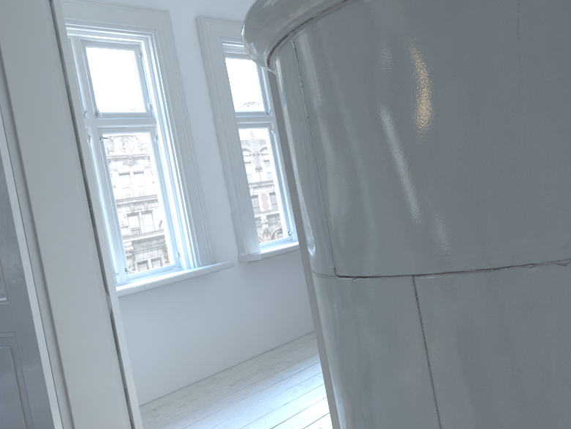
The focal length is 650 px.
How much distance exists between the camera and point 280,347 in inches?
195

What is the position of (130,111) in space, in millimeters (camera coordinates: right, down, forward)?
(-1034, -687, 4370)

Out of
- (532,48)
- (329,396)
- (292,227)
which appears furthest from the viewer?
(292,227)

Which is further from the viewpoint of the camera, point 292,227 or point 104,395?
point 292,227

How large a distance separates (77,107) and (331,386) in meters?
1.68

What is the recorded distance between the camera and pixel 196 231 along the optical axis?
4473 millimetres

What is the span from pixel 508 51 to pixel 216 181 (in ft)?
13.7

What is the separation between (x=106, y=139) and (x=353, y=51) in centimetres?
361

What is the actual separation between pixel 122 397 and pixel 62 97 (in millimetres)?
1239

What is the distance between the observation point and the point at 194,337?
4.42m

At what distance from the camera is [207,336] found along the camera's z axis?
4502 mm

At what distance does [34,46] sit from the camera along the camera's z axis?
257cm

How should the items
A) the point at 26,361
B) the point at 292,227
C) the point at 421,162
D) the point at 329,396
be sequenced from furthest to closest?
the point at 292,227 → the point at 26,361 → the point at 329,396 → the point at 421,162

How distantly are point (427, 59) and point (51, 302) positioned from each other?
213 cm

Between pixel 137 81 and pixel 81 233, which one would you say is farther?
pixel 137 81

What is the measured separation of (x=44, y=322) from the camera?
2461 millimetres

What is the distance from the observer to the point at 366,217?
29.8 inches

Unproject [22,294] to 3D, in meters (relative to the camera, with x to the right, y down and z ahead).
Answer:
(-0.98, 0.30, 2.43)

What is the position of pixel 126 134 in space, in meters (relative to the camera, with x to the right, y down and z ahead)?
(-1.04, -0.53, 4.31)

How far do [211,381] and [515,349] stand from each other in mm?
3852

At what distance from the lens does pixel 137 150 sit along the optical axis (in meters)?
4.37

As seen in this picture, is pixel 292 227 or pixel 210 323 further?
pixel 292 227

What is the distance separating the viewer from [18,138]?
2.47 metres
